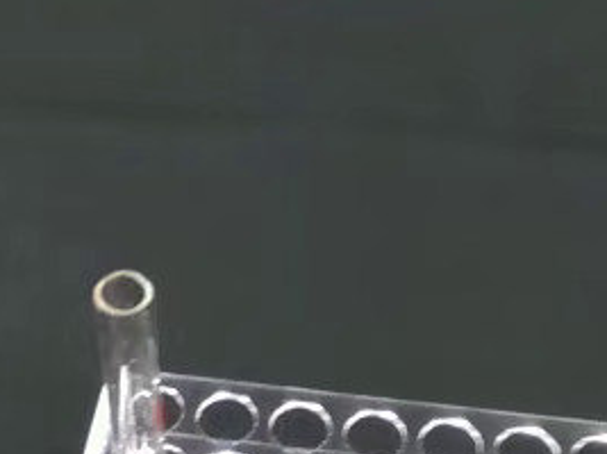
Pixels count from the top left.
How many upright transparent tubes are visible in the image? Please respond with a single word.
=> One
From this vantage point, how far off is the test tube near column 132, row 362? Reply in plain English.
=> Estimated at 15.2 inches.
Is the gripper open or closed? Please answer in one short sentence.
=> No gripper is visible in the image, so its state cannot be determined.
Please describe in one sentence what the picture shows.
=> The picture shows a clear tube standing upright at the left end of a transparent rack with round holes, set against a plain dark background.
